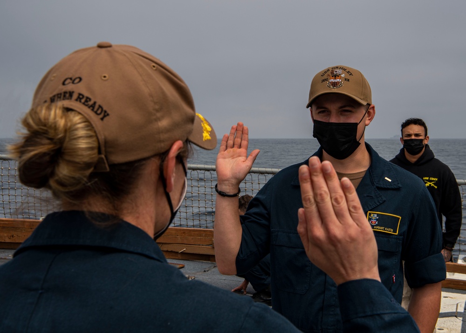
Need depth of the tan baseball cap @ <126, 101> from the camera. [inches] 33.1 inches.
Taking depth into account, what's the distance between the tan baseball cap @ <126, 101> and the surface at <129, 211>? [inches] 5.6 inches.
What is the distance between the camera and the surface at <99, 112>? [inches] 32.4 inches.
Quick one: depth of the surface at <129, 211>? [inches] 34.3 inches.
